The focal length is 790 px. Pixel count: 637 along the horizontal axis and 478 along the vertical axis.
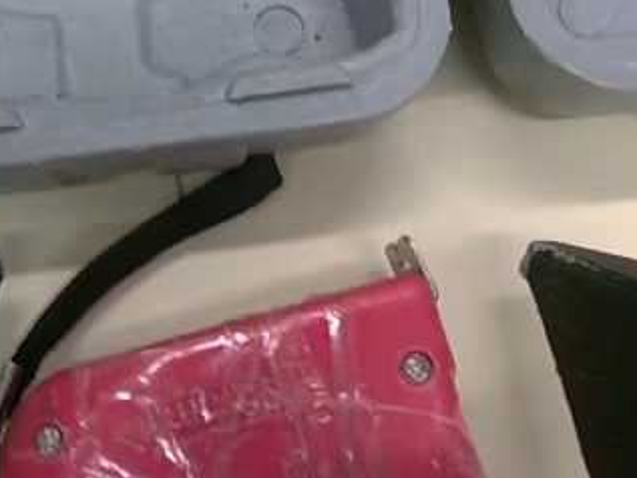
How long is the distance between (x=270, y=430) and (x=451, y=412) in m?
0.023

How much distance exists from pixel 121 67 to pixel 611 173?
7.7 cm

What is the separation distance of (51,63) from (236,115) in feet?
0.118

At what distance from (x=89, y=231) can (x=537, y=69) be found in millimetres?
68

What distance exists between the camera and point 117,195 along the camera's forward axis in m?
0.117

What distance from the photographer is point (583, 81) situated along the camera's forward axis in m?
0.107

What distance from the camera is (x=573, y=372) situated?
9.7 centimetres

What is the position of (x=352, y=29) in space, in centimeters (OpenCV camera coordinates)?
(0.5, -3.2, 11.9)

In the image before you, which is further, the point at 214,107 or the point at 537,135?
the point at 537,135

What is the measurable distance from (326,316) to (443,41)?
0.125 ft

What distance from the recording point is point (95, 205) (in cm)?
11.6

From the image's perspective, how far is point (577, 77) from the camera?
106 millimetres

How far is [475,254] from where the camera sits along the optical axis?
0.122 metres

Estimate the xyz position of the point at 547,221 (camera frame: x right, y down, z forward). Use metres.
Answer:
(0.034, -0.003, 0.125)

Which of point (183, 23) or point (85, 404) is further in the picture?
point (183, 23)

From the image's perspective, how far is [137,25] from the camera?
0.117 m

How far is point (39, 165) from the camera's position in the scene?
97 mm

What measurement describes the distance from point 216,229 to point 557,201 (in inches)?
2.07

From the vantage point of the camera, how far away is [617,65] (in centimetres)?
10.6

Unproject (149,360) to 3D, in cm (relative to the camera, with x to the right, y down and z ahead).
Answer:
(-2.1, 1.5, 9.8)

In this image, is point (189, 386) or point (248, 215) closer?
point (189, 386)
